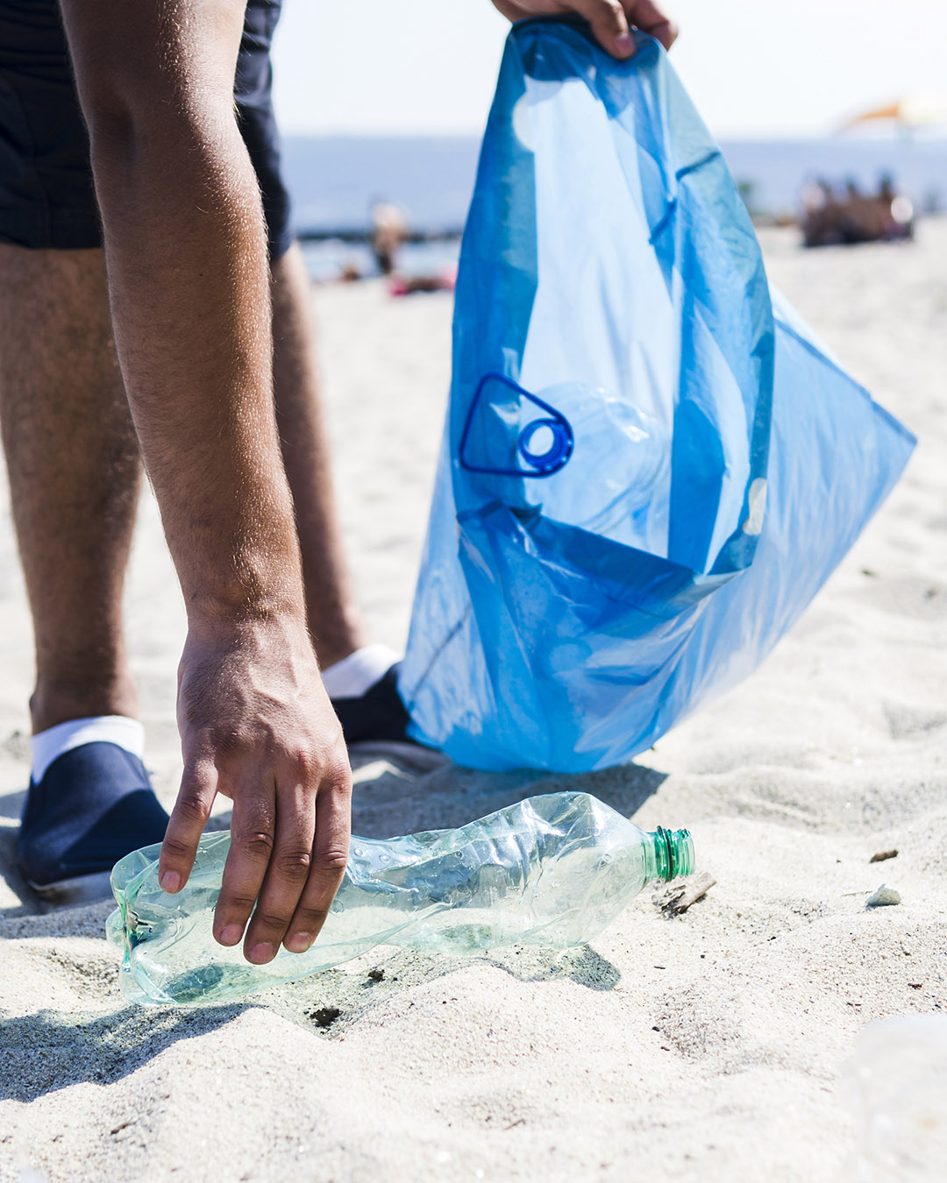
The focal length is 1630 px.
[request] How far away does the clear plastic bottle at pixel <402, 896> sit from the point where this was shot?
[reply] 99.5 cm
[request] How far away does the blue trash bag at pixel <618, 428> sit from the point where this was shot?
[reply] 112.4 cm
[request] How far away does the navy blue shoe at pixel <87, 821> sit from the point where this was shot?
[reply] 109.8 cm
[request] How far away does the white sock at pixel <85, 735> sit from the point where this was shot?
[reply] 115.3 cm
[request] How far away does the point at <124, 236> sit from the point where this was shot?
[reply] 91.6 cm
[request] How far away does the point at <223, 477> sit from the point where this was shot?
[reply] 90.5 cm
